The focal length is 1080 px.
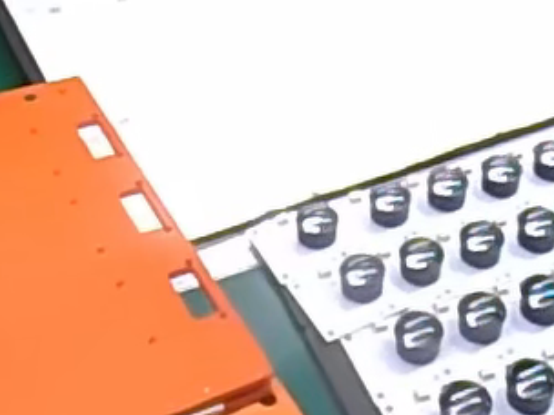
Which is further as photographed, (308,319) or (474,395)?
(308,319)

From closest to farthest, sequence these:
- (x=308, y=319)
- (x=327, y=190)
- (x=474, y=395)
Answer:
(x=474, y=395)
(x=308, y=319)
(x=327, y=190)

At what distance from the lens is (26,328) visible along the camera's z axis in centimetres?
47.3

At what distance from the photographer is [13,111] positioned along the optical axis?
1.882ft

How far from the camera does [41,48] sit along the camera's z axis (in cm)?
70.2

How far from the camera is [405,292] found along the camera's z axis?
1.787 feet

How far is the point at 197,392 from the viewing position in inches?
17.85

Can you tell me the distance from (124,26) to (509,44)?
10.17 inches

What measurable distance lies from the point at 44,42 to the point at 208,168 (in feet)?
0.532

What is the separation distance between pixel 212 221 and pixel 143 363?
0.479ft

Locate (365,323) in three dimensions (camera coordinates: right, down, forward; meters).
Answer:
(0.043, 0.056, 0.532)

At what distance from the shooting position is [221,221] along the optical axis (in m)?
0.594

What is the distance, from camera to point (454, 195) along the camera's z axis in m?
0.588

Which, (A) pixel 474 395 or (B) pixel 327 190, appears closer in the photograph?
(A) pixel 474 395

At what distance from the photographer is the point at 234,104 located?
26.58 inches

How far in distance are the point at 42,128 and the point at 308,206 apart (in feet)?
0.481

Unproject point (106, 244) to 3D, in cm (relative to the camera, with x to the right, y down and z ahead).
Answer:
(-8.0, 1.7, 51.2)

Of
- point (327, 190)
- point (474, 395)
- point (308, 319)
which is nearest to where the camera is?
point (474, 395)

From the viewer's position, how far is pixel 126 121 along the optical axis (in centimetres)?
66.1

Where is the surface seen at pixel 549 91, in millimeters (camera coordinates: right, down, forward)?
(169, -72, 666)

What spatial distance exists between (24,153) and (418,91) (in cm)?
25.5

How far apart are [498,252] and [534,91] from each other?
147mm

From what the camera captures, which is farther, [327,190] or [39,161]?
[327,190]
